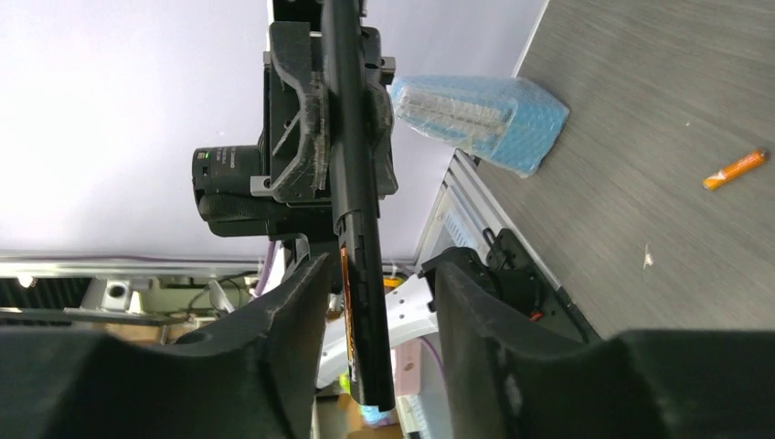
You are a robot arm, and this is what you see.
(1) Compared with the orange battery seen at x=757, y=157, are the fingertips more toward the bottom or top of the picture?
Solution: bottom
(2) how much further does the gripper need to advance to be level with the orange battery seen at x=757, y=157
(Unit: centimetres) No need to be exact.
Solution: 14
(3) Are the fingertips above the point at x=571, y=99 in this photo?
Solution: no
